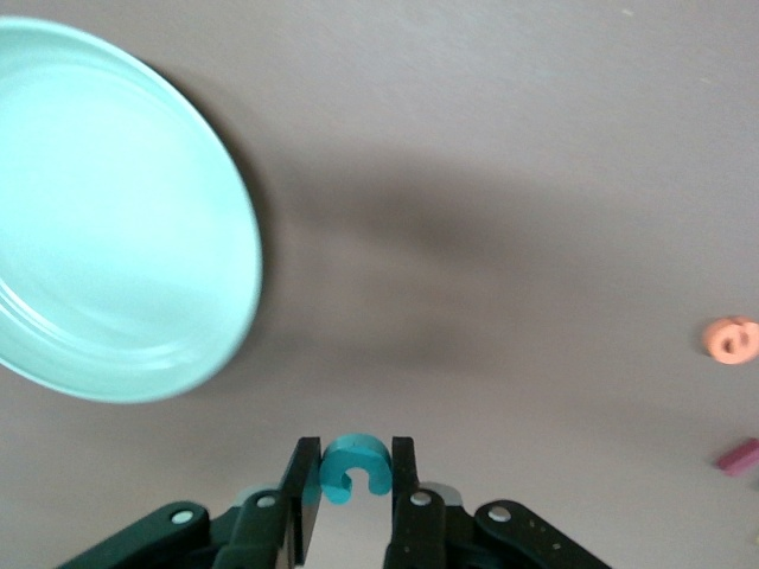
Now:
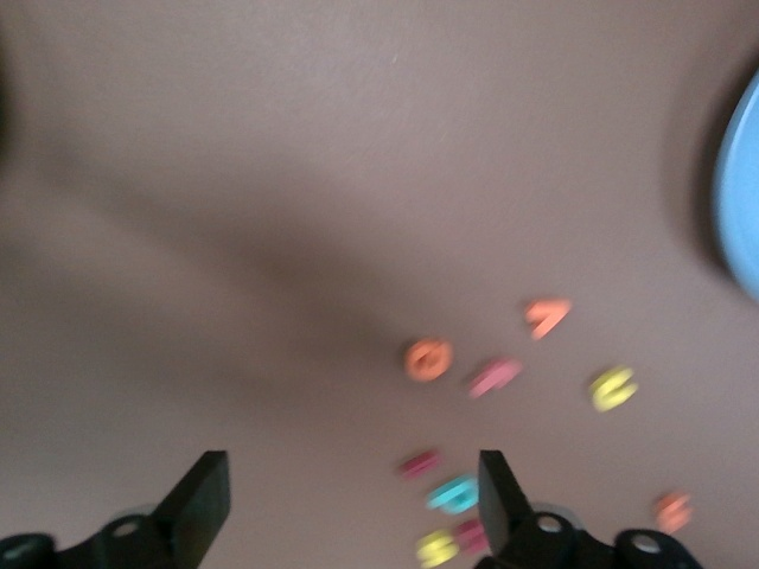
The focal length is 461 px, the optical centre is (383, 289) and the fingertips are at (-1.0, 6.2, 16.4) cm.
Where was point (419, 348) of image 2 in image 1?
[719, 330]
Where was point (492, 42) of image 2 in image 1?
out of view
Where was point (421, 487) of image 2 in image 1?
[751, 478]
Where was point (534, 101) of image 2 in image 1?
out of view
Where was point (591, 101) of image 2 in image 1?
out of view
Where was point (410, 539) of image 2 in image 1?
[752, 536]
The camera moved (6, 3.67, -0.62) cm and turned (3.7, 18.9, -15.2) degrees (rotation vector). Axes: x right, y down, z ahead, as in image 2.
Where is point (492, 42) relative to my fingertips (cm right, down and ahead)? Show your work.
Match in image 1: out of view, so can't triangulate
Depth by eye ≈ 24.6 cm
Right of the camera ≈ 5.9 cm
Down from the camera ≈ -13.4 cm
From the fingertips = (right, down, depth) - fingertips = (5.9, -13.4, 24.6) - (-1.0, 6.2, 16.4) = (6.9, -19.6, 8.2) cm
Between the fingers? no
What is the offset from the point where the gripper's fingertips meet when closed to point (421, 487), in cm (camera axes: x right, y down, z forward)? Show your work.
Match in image 1: (751, 478)
Lens distortion: small
With the camera's turn undone = (751, 478) rotated by (-3.7, -18.9, 15.2) degrees = (503, 541)
Disparity in x = 503 - 421 = 82 px
Pixels from centre = 503 - 383 = 120 px
Depth = (focal length × move right - pixels from centre × move ahead) / disparity = (461 × 6 - 120 × (-0.62)) / 82 = (2766 - (-74.4)) / 82 = 2840.4 / 82 = 34.6 cm
Right of the camera = (x - centre x) × depth / focal length = (421 - 383) × 34.6 / 461 = 2.9 cm
Down from the camera = (y - centre y) × depth / focal length = (487 - 289) × 34.6 / 461 = 14.9 cm
From the fingertips = (right, down, depth) - fingertips = (2.9, 14.9, 34.6) - (-1.0, 6.2, 16.4) = (3.9, 8.7, 18.2) cm
Between the fingers? no
